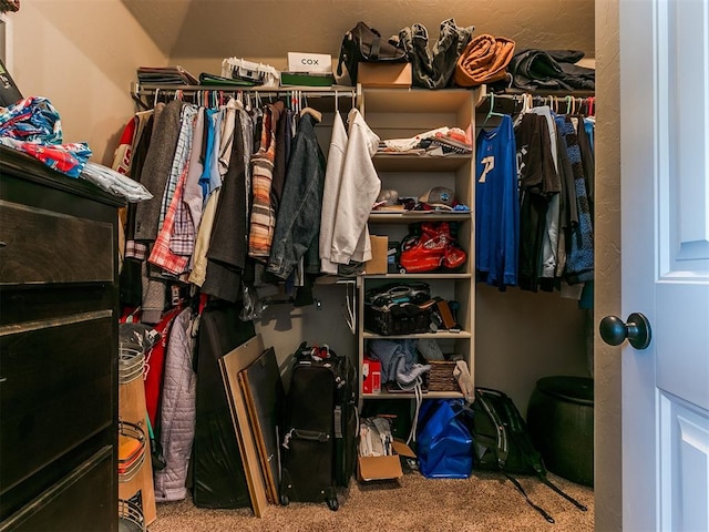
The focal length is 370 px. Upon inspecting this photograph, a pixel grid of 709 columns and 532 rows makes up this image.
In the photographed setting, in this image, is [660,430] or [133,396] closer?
[660,430]

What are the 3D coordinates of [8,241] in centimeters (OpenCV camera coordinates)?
(-56, -4, 59)

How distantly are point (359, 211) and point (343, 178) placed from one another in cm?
15

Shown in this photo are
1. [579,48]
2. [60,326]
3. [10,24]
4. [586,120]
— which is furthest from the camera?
[579,48]

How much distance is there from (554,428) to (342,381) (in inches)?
42.7

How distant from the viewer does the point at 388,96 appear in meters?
1.89

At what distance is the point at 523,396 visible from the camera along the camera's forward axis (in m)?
2.20

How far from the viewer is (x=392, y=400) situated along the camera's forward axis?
2.04 m

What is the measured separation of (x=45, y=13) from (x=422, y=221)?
1.71m

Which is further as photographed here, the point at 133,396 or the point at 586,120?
the point at 586,120

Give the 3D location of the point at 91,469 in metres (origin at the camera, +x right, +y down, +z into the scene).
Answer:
(-0.56, 0.44, 0.79)

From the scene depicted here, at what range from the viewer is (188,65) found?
6.91ft

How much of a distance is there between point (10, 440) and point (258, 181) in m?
1.13

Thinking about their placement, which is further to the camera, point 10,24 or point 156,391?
point 156,391

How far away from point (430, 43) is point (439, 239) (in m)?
1.10

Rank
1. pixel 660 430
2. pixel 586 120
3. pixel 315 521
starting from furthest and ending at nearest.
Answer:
pixel 586 120 → pixel 315 521 → pixel 660 430

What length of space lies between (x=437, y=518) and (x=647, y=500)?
112 centimetres

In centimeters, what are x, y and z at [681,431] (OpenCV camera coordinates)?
(45, 23, 51)

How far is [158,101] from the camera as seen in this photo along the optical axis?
5.96 ft

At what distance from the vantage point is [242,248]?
1522 millimetres

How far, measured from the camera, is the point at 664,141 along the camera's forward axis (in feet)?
1.80

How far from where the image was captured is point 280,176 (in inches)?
62.1

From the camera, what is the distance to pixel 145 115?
1.63 m
